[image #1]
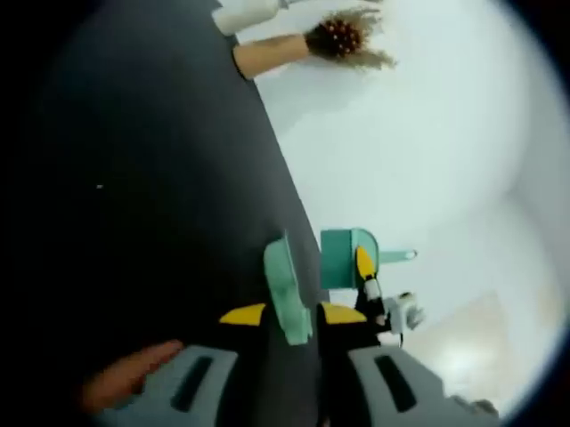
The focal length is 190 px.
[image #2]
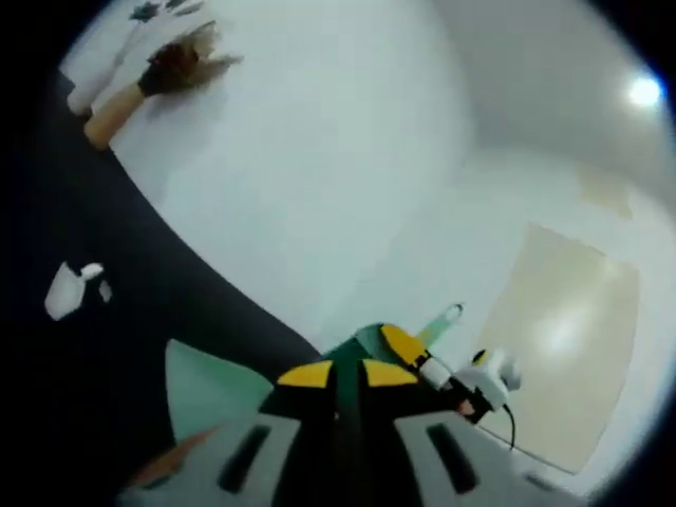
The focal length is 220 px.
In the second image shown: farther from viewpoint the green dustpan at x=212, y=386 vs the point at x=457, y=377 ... The point at x=457, y=377
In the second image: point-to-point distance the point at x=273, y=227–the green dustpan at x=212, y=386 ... 499 mm
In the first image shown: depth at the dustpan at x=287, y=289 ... 187 mm
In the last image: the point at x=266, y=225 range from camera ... 591 mm
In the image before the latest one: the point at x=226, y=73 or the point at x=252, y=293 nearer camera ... The point at x=252, y=293
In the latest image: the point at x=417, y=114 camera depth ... 795 mm
